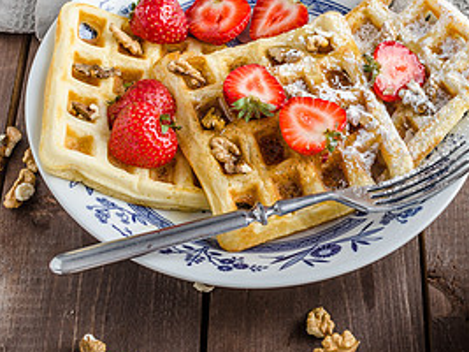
Measured across, the belgian waffle at [260, 141] comes to 4 in.
Seen from the camera, the halved strawberry at [143, 136] lies at a depth of 22 in.
